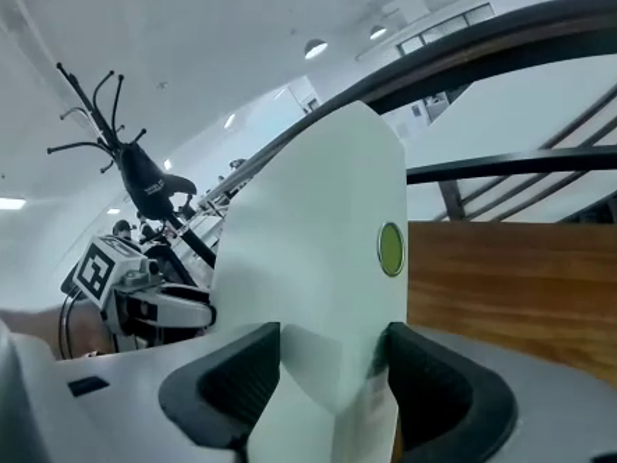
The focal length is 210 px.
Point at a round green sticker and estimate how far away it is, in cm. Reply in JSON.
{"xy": [392, 250], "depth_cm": 9.8}
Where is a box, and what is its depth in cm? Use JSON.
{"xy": [309, 228], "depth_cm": 10.5}
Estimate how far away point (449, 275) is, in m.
0.285
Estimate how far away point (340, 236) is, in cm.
9.4
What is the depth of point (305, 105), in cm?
517.3
